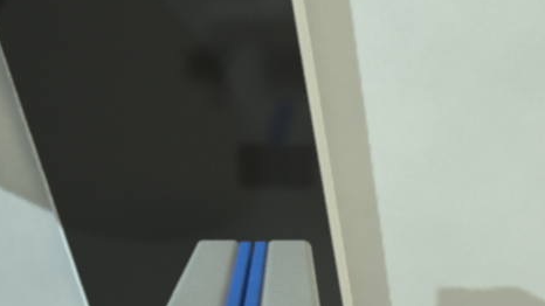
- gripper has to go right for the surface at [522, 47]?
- Yes.
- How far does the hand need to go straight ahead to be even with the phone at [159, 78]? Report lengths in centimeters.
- 2.4 centimeters.
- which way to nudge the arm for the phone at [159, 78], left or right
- Left.
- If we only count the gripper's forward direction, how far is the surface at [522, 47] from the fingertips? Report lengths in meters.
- 0.029 meters.
